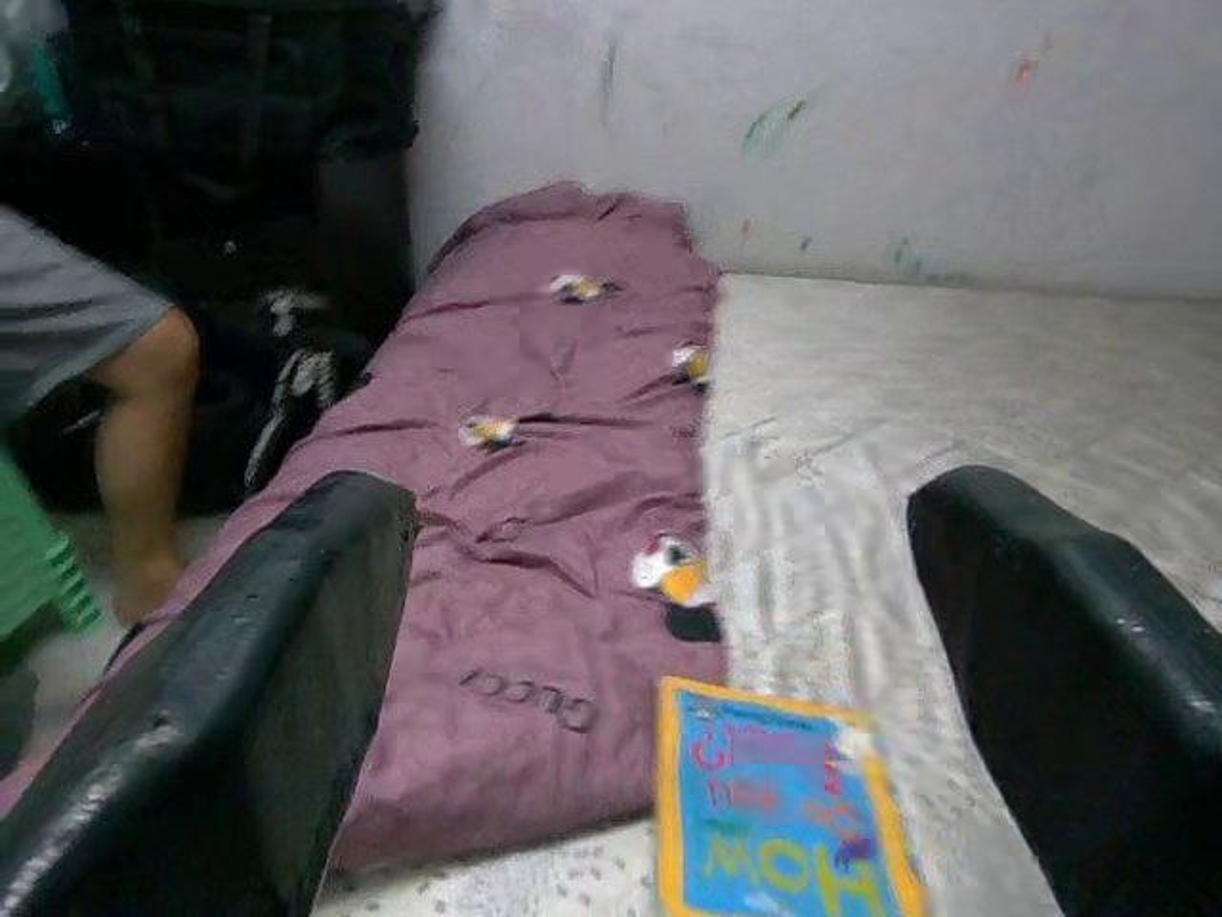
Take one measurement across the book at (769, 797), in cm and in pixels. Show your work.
True size ≈ 15.1 cm
Edge pixels: (659, 797), (892, 797)
Size in the image = 892 - 659 = 233 px
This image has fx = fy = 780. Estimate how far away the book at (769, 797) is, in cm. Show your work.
Depth = focal length · true size / size in the image = 780 · 15.1 / 233 = 50.5 cm
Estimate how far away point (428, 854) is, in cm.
44.5
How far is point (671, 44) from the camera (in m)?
1.329
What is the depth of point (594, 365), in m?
1.016
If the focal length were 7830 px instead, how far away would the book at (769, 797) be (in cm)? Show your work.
Depth = focal length · true size / size in the image = 7830 · 15.1 / 233 = 507.4 cm
